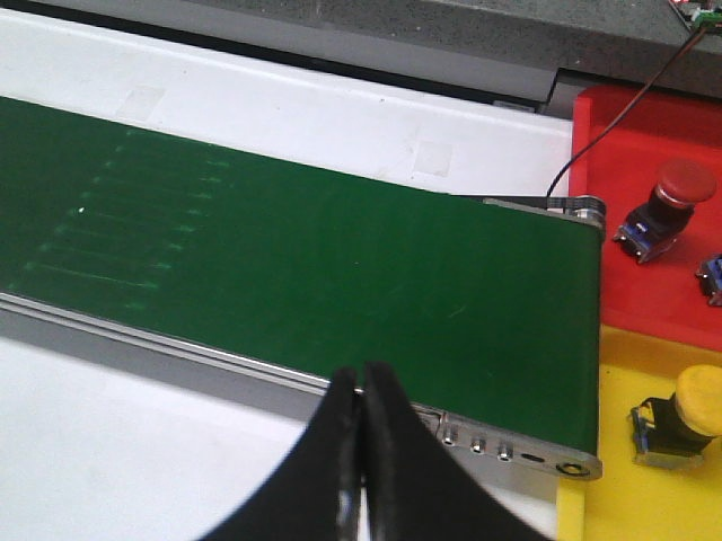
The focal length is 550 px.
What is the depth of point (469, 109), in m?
0.523
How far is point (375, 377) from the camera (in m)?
0.108
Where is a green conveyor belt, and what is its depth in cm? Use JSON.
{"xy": [307, 269], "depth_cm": 32.7}
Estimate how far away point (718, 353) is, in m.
0.345
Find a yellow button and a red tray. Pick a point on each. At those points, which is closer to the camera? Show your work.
Yellow button: at (697, 395), depth ≈ 28.0 cm
Red tray: at (656, 299), depth ≈ 40.0 cm
Depths: 28.0 < 40.0
Closer: yellow button
